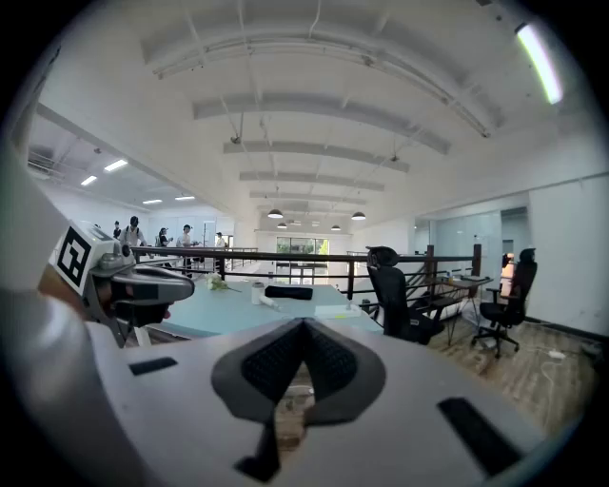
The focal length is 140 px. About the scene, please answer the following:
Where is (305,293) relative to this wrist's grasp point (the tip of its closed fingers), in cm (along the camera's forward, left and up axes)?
(85.3, 0.1, -27.6)

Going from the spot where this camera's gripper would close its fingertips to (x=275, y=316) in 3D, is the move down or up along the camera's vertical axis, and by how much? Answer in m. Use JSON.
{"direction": "down", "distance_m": 0.282}

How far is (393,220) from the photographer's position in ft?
15.025

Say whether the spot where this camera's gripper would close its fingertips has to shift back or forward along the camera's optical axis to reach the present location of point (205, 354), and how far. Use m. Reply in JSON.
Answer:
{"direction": "back", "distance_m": 0.064}

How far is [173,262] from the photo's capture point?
88.99 inches

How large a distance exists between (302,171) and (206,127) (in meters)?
3.124

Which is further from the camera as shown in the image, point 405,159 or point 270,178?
point 270,178

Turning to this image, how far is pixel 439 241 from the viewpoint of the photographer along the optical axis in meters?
3.769

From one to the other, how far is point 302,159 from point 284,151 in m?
0.715

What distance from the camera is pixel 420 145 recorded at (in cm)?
238.4

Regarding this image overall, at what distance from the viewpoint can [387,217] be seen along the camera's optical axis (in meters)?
4.881

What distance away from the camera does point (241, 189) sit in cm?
498.9

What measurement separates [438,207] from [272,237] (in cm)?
549.5

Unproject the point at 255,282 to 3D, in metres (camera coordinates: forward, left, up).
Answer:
(0.765, 0.289, -0.210)

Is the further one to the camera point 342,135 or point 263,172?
point 263,172

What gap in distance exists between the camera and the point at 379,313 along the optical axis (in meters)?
1.106

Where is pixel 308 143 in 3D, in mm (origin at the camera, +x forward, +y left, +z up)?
(3282, -44, 2678)

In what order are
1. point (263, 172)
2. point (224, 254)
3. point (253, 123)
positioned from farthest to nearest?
point (263, 172) → point (253, 123) → point (224, 254)

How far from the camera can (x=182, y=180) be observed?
240.5 centimetres

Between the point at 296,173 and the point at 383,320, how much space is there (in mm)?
4951

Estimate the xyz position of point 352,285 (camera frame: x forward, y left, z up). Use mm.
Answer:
(1524, -505, -447)

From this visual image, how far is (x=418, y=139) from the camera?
2206 millimetres

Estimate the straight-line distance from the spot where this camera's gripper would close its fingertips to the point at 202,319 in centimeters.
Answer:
65.9

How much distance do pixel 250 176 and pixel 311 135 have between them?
265.5cm

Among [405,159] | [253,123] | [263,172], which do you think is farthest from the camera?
[263,172]

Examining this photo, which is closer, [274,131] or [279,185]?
[274,131]

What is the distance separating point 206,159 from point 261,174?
1974mm
